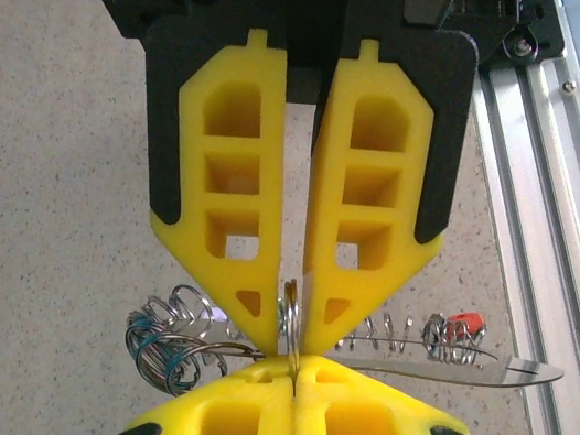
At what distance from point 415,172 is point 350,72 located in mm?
22

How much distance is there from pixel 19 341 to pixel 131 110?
10.12 inches

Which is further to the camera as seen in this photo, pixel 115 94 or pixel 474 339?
pixel 115 94

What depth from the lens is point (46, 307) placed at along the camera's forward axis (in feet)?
1.362

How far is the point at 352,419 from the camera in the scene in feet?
0.233

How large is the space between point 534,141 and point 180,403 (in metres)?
0.372

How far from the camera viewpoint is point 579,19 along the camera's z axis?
37.2 centimetres

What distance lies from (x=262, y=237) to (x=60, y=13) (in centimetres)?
57.1

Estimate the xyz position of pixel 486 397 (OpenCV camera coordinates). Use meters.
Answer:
(0.145, 0.133, 0.314)

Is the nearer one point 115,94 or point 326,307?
point 326,307

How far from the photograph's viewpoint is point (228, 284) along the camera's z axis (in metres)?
0.084

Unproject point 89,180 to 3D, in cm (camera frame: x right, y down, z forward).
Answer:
(-20.8, -3.9, 44.3)

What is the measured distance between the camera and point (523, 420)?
0.305 meters

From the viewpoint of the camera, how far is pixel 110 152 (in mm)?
446

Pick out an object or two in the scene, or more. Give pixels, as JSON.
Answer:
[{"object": "keyring", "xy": [291, 307]}]

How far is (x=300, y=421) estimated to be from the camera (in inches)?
2.51

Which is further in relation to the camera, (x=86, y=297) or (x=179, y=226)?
(x=86, y=297)

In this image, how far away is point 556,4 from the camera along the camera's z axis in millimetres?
377
